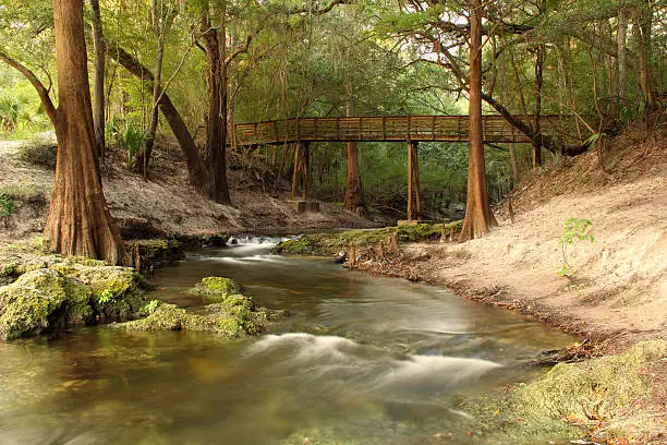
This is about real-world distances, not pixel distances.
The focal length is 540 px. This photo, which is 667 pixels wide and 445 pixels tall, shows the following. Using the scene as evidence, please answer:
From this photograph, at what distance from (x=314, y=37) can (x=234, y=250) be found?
10719 millimetres

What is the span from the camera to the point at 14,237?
12.2m

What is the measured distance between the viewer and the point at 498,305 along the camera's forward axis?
27.9 ft

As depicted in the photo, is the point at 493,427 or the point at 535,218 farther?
the point at 535,218

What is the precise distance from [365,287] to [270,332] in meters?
3.65

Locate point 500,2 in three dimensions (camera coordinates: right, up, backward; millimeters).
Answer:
(4464, 5860, -14375)

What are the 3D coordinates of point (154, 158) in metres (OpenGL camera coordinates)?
(-8.35, 2.97, -25.08)

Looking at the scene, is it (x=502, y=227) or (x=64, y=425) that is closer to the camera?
(x=64, y=425)

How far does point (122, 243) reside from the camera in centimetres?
1064

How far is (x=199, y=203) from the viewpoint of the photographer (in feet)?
74.2

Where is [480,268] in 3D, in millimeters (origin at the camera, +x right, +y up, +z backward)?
(2942, -930, -10812)

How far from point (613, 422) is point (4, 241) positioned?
11581 millimetres

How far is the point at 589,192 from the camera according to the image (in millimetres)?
14555

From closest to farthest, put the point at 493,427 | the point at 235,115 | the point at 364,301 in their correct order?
1. the point at 493,427
2. the point at 364,301
3. the point at 235,115

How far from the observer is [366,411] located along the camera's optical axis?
4723 mm

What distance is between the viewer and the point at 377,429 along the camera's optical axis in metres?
4.33

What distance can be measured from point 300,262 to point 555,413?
1008cm

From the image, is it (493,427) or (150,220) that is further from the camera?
(150,220)

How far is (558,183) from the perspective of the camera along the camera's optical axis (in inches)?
669

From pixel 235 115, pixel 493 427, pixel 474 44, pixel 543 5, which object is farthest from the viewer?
pixel 235 115

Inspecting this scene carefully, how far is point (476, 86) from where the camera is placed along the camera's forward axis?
13.9 meters

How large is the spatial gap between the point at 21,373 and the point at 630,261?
8.07 meters

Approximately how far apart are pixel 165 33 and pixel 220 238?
7.60 meters
